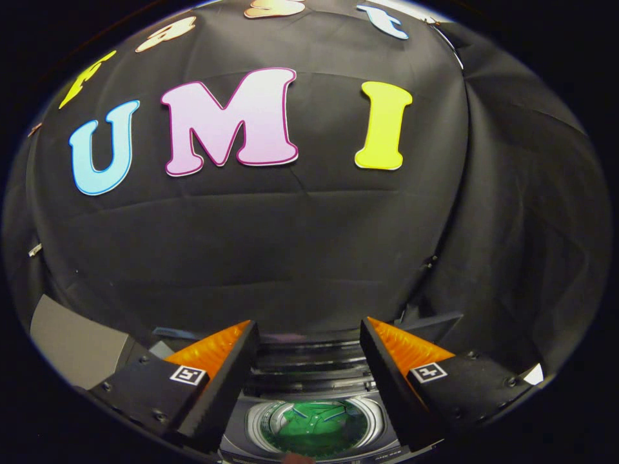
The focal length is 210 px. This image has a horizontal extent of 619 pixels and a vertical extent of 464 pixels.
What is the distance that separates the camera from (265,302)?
736mm

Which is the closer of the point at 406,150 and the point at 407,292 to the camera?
the point at 406,150

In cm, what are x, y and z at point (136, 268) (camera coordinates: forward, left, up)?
(56.7, 63.2, -14.3)

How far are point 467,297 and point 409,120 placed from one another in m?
0.729

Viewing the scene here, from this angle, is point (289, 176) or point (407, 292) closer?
point (289, 176)

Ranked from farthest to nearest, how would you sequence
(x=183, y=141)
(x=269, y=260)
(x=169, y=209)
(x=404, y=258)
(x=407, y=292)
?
(x=407, y=292) > (x=404, y=258) > (x=269, y=260) > (x=169, y=209) > (x=183, y=141)

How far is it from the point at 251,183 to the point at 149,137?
348mm

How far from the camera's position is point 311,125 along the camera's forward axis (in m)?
0.471

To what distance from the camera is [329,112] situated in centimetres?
45.7

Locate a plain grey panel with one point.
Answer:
(77,345)

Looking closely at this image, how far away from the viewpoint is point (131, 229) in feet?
1.640

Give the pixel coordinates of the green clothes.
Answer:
(315, 426)

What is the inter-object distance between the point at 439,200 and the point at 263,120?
2.073 feet

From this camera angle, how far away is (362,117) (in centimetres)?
47.3

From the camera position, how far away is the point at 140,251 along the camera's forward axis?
54.4cm

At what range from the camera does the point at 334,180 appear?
1.824 feet

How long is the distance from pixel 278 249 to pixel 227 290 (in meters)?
0.271

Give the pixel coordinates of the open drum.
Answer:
(262, 422)

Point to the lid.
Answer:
[312, 354]

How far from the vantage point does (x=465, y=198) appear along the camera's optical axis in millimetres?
604

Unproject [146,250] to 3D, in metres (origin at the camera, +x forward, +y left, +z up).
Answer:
(0.547, 0.544, -0.063)

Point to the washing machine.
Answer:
(312, 386)
